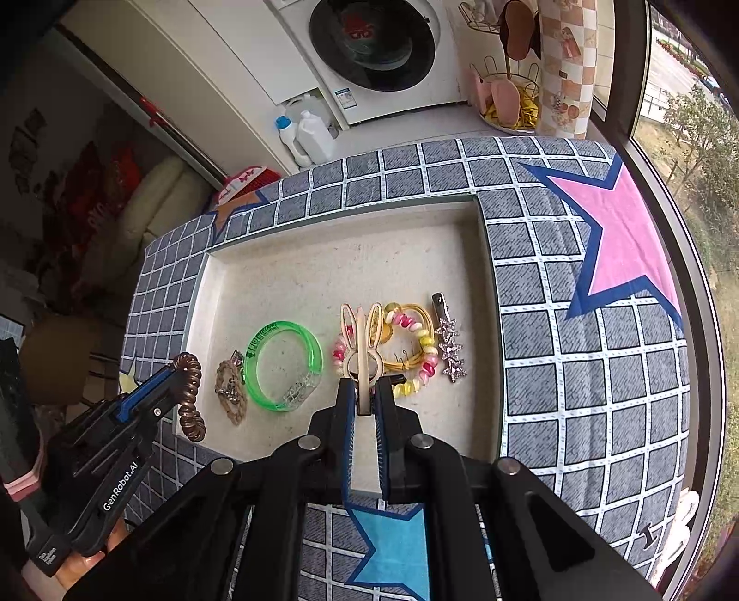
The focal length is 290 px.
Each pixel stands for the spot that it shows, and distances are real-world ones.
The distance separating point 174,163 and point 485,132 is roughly 1335 mm.
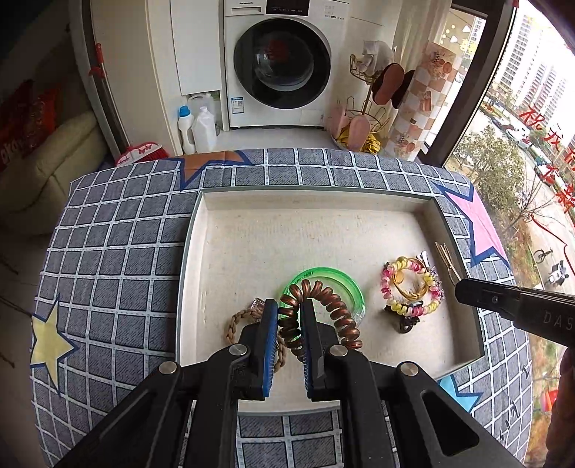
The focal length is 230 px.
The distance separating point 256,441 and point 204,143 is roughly 1258 mm.
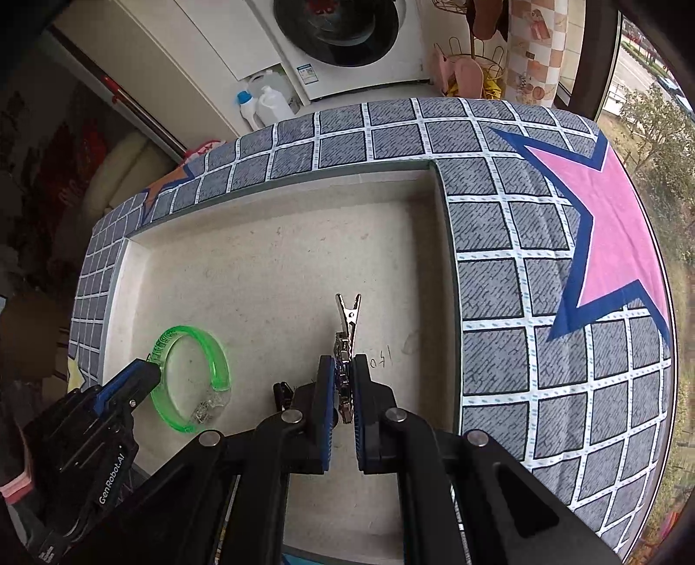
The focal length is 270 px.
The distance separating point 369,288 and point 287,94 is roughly 1298 mm.
